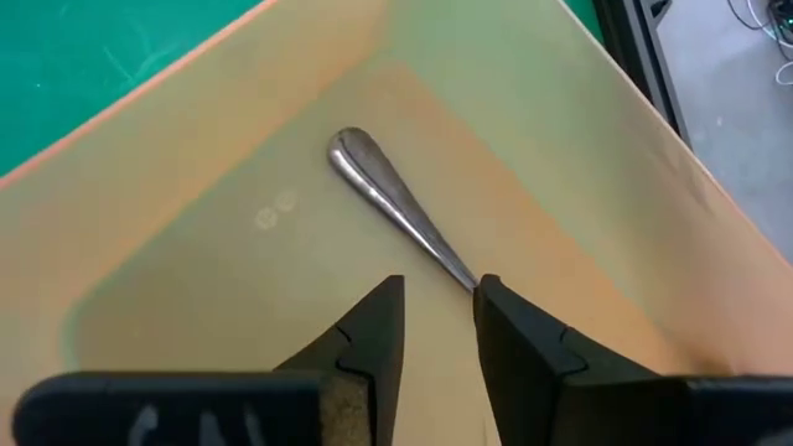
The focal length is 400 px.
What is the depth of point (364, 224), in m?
0.17
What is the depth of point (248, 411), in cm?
3.5
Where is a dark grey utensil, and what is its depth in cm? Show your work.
Pixel: (390, 200)
Endpoints: (336, 136), (466, 267)
Size in pixels = sqrt((466 - 336)**2 + (267 - 136)**2) = 185 px
True size ~ 8.3 cm
Distance = focal length * true size / size in pixels = 400 * 8.3 / 185 = 17.9 cm
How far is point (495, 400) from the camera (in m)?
0.09
